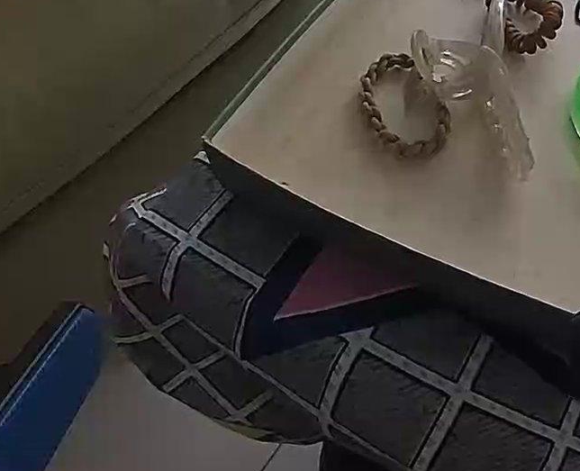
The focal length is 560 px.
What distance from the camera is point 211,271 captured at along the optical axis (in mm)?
236

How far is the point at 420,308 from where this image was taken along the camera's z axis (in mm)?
214

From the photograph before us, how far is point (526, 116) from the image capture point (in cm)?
24.8

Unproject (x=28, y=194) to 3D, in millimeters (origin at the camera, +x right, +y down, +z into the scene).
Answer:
(-262, -33, 513)

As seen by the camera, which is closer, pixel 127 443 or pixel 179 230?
pixel 179 230

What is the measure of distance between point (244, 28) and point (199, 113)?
4.16 inches

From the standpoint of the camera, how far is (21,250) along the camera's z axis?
1.789 ft

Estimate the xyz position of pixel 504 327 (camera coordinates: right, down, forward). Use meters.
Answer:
(0.081, 0.037, 0.201)

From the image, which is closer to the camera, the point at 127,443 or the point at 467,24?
the point at 467,24

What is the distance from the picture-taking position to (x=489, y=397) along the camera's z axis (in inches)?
7.55

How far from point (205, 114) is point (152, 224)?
37.1cm

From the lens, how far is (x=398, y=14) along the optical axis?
292 mm

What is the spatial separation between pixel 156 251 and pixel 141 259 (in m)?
0.010

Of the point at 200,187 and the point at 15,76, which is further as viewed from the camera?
the point at 15,76

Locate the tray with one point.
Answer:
(469, 266)

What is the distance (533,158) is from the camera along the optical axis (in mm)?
236

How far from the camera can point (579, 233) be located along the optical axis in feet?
0.708

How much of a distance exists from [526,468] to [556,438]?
0.016 metres
